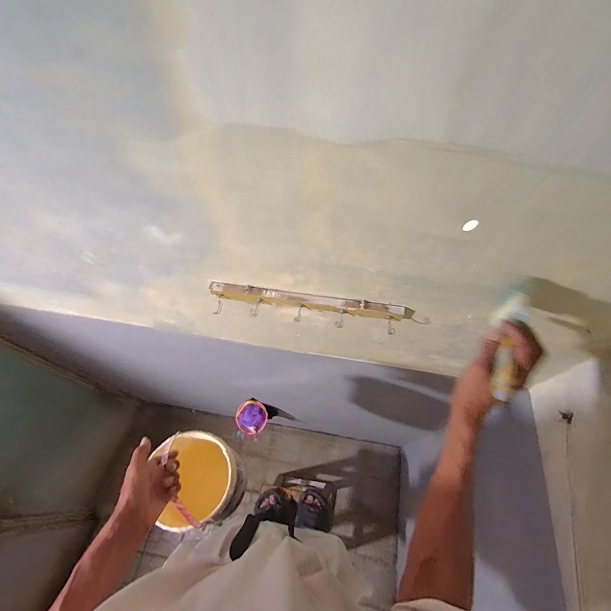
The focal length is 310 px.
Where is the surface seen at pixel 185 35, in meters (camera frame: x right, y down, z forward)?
(-0.108, -0.244, 0.282)

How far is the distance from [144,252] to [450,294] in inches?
22.15

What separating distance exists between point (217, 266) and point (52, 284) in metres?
0.496

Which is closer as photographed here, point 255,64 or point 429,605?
point 255,64

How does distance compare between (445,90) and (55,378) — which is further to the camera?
(55,378)

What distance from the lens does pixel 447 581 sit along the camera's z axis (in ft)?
1.173

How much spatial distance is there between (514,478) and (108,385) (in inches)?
71.96

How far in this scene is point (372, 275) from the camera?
528mm

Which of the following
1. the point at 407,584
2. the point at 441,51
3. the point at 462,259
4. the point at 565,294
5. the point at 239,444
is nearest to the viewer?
the point at 441,51

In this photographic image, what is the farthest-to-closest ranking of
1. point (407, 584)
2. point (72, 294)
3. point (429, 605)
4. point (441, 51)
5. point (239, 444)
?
point (239, 444) > point (72, 294) > point (407, 584) > point (429, 605) > point (441, 51)

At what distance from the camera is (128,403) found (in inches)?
70.22

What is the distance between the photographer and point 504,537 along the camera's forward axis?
923 mm

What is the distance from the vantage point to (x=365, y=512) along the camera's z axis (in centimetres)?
179.5

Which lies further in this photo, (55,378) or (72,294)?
(55,378)

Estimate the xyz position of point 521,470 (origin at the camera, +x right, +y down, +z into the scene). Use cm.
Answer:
(64.6, 49.5, 93.5)

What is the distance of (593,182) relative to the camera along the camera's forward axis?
33.5 cm

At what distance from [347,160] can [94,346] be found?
162.2cm

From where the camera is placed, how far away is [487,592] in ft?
3.062

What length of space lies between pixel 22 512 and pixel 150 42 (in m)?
2.001

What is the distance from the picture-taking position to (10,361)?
1319 mm

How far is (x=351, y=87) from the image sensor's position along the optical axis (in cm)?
29.9

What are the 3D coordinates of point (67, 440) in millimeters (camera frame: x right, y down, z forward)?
(-1195, 678, 1567)

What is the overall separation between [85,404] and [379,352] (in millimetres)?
1590
